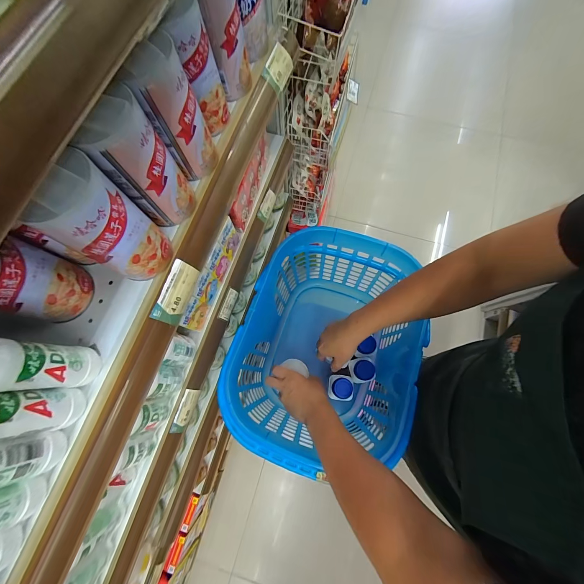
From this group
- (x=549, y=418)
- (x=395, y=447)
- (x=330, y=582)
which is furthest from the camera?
(x=330, y=582)

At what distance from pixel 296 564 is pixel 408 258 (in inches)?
52.09

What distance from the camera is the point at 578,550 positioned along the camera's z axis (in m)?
0.15

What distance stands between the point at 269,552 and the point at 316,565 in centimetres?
20.2

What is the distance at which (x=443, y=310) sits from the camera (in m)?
0.38

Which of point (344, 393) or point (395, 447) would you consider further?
point (344, 393)

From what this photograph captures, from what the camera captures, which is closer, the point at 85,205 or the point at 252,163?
the point at 85,205

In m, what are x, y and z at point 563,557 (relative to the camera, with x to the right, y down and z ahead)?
(0.151, 0.147, 0.149)

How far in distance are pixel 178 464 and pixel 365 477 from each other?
467 millimetres

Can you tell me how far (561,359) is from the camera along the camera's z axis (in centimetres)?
18.9

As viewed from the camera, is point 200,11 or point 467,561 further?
point 200,11

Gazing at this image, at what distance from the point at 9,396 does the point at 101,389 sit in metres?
0.08

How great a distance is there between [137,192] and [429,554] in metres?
0.41

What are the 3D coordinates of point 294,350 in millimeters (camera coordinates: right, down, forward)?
(7, 158, 719)

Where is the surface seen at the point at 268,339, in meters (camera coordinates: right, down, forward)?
(-0.057, 0.114, 0.651)

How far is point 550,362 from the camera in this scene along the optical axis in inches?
7.67

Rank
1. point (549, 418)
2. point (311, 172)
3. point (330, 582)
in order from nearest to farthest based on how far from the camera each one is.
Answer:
point (549, 418)
point (311, 172)
point (330, 582)

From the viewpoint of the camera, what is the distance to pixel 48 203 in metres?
0.19

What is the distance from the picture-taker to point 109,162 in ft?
0.72

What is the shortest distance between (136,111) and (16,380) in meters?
0.22

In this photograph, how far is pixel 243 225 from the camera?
0.52 m

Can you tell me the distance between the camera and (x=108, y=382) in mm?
279

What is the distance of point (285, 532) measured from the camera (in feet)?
3.85
